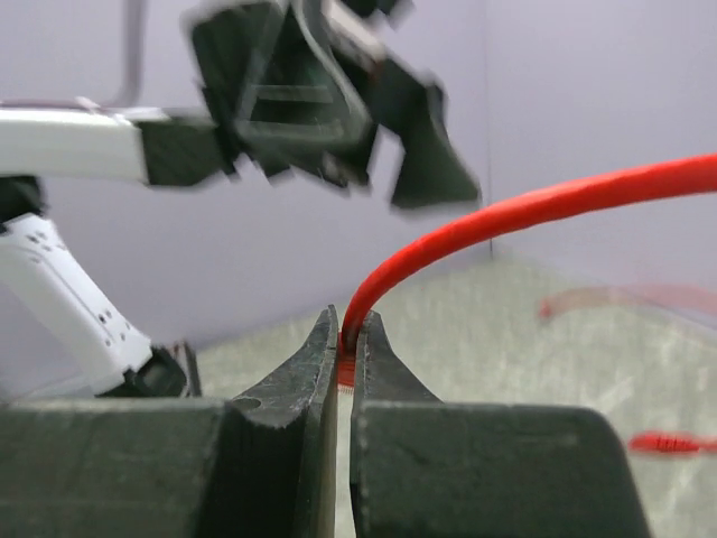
Between pixel (x=329, y=95) and pixel (x=93, y=18), which is at greater depth?
Pixel (x=93, y=18)
depth of pixel (x=506, y=275)
Measure in millimetres.
952 mm
Tell me how far it is between pixel (x=484, y=396) and pixel (x=506, y=275). Measure in millimetres.
401 mm
